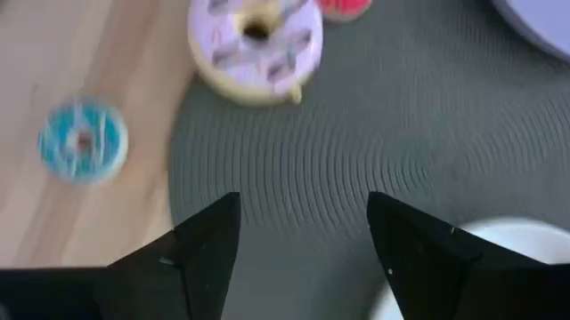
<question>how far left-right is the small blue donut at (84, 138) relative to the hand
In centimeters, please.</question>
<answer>Left by 13 cm</answer>
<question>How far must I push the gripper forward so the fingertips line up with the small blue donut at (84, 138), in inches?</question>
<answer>3 in</answer>
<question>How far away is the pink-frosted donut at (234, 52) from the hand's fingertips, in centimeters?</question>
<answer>9 cm</answer>
